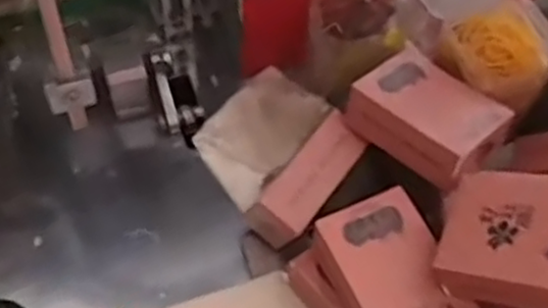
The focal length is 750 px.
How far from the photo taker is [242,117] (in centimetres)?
70.7

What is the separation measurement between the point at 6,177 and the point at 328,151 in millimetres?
311

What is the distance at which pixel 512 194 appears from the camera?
51.6 centimetres

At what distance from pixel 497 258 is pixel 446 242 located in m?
0.038

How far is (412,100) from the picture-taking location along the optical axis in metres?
0.571

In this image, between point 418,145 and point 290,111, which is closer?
point 418,145

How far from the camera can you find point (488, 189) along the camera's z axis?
0.527 m

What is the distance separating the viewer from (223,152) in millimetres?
690

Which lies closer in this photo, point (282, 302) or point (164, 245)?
point (282, 302)

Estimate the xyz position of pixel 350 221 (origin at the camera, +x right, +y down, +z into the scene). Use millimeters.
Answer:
(56, 49, 556)

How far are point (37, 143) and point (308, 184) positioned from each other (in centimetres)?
29.8

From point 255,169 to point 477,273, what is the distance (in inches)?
9.67

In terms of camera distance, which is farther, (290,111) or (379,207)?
(290,111)

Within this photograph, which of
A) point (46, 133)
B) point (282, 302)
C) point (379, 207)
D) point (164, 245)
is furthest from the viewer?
point (164, 245)

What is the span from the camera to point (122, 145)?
29.28 inches

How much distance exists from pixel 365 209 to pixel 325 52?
6.40 inches

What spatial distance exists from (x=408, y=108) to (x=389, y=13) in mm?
152

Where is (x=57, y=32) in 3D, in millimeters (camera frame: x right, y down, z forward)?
(-188, -106, 641)

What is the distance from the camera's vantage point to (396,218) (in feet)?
1.826

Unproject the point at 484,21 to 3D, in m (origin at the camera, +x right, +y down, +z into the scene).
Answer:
(0.173, -0.109, 0.611)

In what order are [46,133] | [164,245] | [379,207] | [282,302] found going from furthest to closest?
[164,245] → [46,133] → [282,302] → [379,207]

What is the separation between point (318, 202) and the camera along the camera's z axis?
58.6 centimetres

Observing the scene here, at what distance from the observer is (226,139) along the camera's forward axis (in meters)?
0.696
